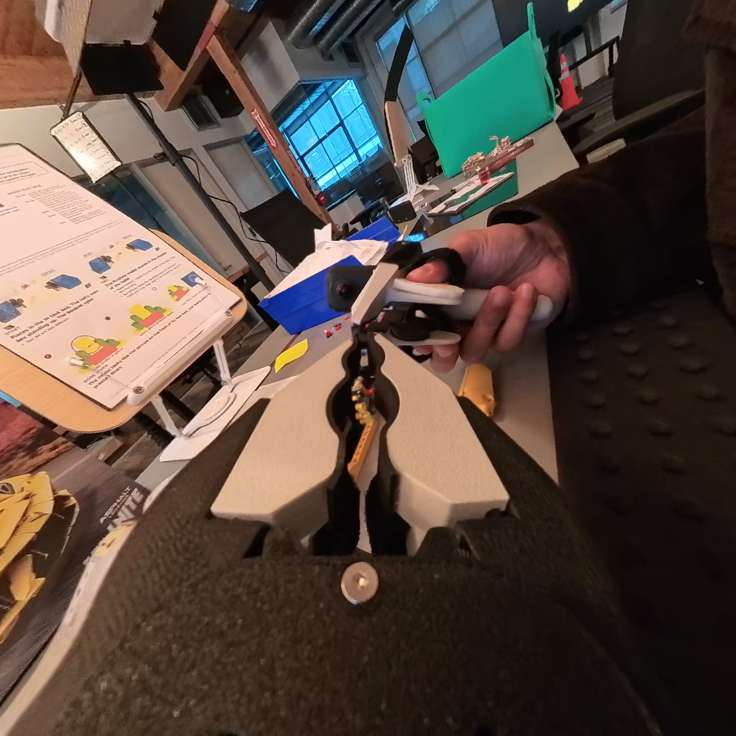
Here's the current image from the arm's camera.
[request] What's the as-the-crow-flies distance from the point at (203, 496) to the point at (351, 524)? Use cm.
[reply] 19.7 cm
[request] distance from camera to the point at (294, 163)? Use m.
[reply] 4.053 m
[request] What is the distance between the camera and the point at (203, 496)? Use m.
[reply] 0.067 m
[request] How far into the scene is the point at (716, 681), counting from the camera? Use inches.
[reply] 3.8 in
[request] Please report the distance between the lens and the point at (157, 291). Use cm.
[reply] 51.3 cm
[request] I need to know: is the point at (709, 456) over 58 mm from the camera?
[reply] yes
